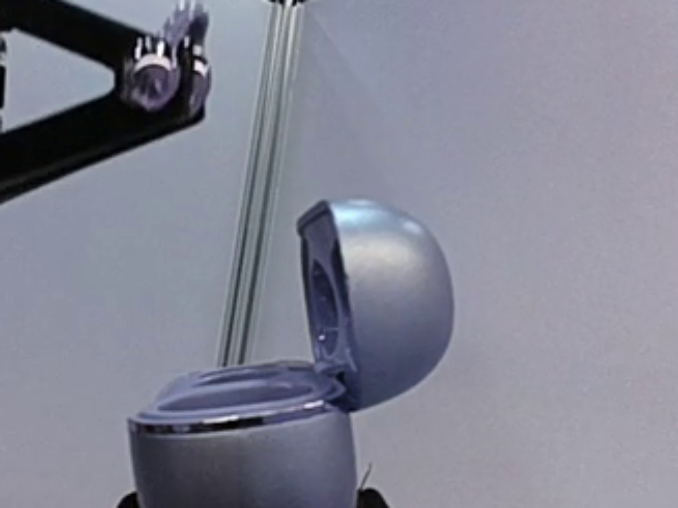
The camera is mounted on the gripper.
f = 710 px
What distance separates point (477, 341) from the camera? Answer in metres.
0.677 metres

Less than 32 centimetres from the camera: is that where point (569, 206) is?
no

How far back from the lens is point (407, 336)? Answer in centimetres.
7.9 centimetres

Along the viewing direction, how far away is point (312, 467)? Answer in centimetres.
7.5 centimetres

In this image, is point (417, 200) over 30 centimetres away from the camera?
yes

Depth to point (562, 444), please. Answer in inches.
23.5 inches

